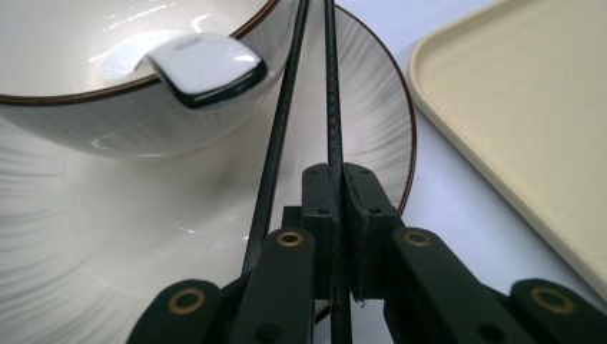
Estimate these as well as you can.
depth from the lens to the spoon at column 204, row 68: 0.058 m
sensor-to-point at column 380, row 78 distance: 0.136 m
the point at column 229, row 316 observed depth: 0.060 m
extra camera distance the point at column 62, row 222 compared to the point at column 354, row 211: 0.049 m
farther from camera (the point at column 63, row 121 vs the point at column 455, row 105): the point at column 455, row 105
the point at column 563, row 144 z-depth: 0.141 m
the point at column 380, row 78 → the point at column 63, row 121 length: 0.115 m
